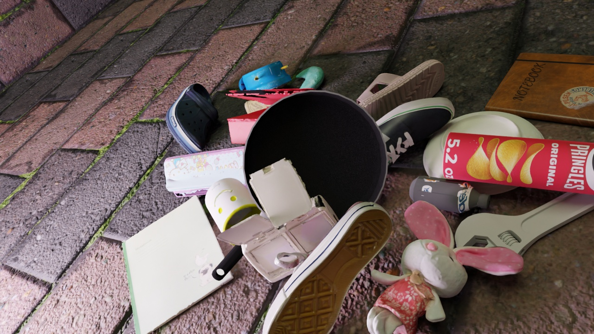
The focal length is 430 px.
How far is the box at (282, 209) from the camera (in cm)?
59.6
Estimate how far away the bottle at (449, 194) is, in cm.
62.5
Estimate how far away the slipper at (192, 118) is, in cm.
104.7
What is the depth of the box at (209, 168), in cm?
86.0
